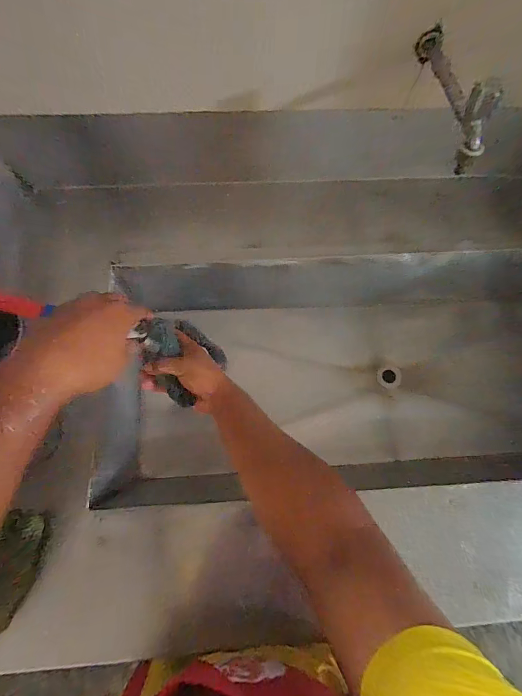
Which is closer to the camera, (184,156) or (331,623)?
(331,623)

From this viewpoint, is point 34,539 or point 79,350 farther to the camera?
point 34,539

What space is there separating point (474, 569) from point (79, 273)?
0.991 meters

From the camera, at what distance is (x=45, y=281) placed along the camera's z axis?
2.474 ft

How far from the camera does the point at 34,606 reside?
1.753 ft

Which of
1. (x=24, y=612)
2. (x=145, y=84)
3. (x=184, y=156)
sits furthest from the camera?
(x=184, y=156)

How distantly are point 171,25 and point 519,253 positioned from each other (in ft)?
2.691

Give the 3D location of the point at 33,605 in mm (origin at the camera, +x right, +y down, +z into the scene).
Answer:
(-357, 403, 533)

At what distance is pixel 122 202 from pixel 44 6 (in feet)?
1.114

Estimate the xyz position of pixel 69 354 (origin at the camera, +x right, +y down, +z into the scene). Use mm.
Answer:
(-175, 6, 310)

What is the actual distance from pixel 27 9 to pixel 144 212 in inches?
14.89

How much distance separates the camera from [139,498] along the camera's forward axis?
65.1 cm

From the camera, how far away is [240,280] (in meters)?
0.840

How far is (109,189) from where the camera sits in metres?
0.799

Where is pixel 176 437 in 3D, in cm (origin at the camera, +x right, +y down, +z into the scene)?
(-19.3, 20.5, 78.0)

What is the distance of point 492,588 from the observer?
0.565 metres

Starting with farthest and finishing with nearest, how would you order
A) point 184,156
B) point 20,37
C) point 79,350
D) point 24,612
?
point 184,156
point 20,37
point 24,612
point 79,350

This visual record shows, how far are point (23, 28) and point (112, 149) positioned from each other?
22.1cm

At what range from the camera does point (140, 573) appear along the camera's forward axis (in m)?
0.621

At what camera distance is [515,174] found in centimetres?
61.3

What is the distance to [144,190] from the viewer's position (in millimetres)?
830

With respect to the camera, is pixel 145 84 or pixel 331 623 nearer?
pixel 331 623

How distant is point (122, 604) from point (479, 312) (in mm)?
921
